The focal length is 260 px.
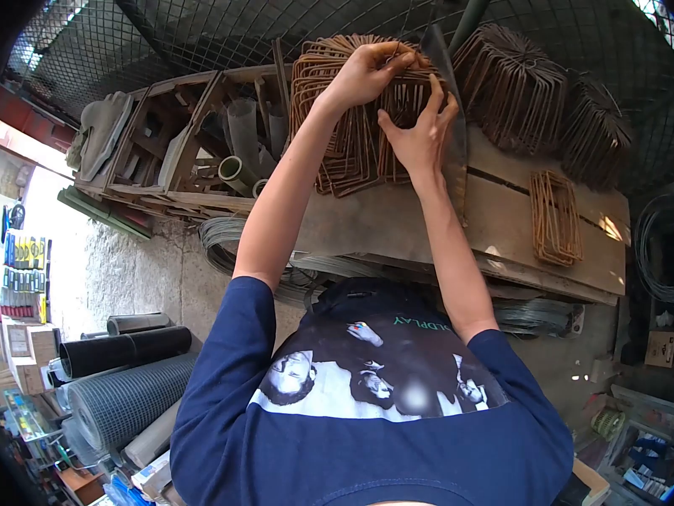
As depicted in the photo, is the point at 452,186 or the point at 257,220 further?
the point at 452,186

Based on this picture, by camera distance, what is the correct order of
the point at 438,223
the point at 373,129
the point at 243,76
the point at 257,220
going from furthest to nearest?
the point at 243,76 → the point at 373,129 → the point at 438,223 → the point at 257,220

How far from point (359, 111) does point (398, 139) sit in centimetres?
9.6

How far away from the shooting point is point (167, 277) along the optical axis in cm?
162.8

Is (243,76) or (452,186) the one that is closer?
(452,186)

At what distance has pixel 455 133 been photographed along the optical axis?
468 mm

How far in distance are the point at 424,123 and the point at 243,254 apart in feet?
0.949

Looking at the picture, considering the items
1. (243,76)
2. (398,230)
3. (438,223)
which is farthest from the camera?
(243,76)

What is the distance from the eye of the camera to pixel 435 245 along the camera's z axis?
0.352 metres

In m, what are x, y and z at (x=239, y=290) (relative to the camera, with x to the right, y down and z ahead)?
(-0.109, 0.041, 0.271)

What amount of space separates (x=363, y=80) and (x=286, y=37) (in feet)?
2.833

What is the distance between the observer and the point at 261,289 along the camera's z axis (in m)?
0.285

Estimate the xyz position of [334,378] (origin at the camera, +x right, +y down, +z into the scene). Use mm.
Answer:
(-4, 120, 227)

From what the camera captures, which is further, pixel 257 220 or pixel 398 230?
pixel 398 230

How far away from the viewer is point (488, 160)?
0.484m

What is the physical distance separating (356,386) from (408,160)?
0.283 m

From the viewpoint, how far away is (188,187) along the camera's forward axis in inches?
34.89

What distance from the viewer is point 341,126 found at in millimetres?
419

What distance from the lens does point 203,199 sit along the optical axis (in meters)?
0.766

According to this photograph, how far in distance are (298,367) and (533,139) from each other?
619 millimetres

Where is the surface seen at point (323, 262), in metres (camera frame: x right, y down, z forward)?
(-0.043, 0.030, 0.834)

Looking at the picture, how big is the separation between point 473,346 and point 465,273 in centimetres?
10.4

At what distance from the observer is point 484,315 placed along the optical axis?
331 mm
